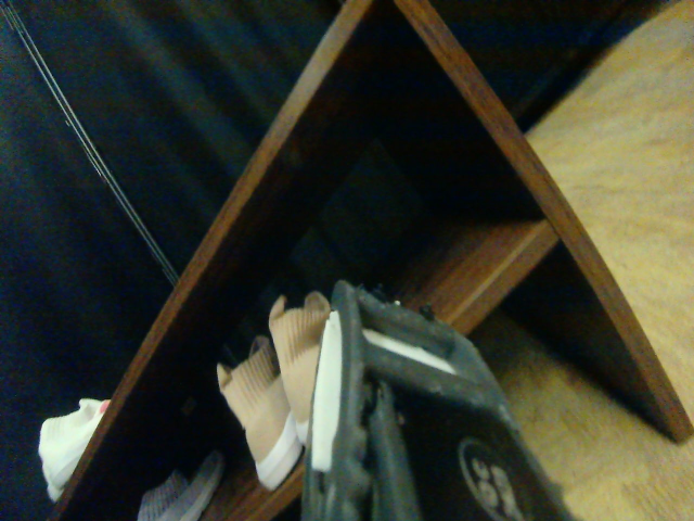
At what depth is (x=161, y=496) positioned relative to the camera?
286 millimetres

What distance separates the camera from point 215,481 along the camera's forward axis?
0.993 ft

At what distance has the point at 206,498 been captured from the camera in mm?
291

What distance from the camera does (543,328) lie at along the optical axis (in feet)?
1.03

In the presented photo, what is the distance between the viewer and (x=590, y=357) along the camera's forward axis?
0.24m

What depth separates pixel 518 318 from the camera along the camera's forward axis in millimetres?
352
